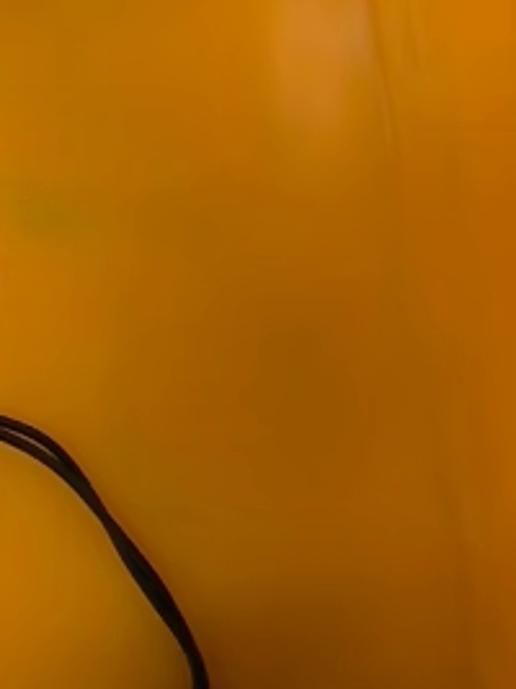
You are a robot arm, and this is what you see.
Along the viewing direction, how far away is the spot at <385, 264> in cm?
16.5
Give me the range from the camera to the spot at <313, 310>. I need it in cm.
16.3
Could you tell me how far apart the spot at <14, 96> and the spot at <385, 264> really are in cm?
6.2
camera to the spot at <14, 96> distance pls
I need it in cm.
14.9
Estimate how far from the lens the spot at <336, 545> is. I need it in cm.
16.7
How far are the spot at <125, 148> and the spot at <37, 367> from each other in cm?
3.5
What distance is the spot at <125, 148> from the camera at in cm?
15.3
